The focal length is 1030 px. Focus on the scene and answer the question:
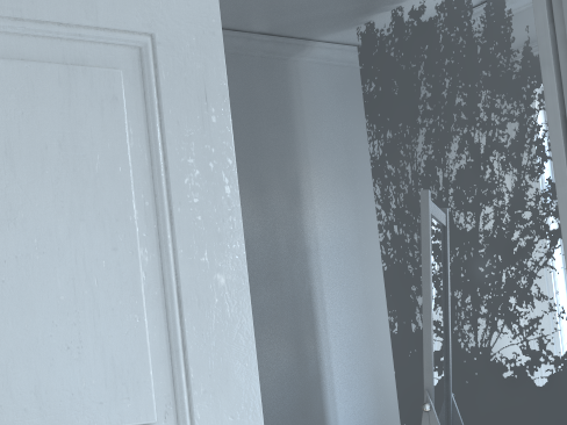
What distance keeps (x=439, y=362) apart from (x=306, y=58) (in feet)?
9.71

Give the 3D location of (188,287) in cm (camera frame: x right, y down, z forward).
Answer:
(-13, 10, 144)

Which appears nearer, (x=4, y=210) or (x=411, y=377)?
(x=4, y=210)

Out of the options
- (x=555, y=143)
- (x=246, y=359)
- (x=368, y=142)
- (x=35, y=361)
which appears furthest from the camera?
(x=368, y=142)

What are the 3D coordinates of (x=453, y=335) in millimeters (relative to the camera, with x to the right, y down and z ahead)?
(843, 614, 5229)

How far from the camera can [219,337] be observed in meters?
1.46

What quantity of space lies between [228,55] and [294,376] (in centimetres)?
176

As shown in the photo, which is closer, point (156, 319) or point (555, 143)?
point (156, 319)

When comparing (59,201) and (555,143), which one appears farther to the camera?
(555,143)

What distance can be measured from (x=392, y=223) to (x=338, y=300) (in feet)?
1.83

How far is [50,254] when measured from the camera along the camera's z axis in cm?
132

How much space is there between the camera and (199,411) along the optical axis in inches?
55.7

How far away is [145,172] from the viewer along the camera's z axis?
145 cm

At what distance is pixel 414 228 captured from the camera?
5451mm

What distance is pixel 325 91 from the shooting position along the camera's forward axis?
6.05 meters

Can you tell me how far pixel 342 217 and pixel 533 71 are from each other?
4.78 feet

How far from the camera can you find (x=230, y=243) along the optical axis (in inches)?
59.3

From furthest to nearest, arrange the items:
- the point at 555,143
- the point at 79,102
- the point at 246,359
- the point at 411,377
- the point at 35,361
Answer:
the point at 411,377 > the point at 555,143 > the point at 246,359 > the point at 79,102 > the point at 35,361

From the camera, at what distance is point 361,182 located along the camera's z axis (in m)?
6.09

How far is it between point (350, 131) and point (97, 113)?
187 inches

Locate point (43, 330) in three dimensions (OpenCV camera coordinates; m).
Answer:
(-0.31, 0.15, 1.29)

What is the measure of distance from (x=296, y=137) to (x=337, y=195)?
41 centimetres

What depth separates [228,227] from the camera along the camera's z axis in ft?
4.95
